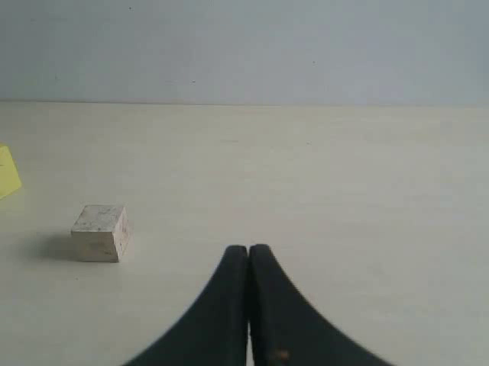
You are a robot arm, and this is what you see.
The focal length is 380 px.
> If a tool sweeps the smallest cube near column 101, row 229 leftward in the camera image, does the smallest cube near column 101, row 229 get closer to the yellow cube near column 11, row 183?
yes
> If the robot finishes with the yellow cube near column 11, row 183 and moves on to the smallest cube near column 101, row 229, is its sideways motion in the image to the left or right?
right
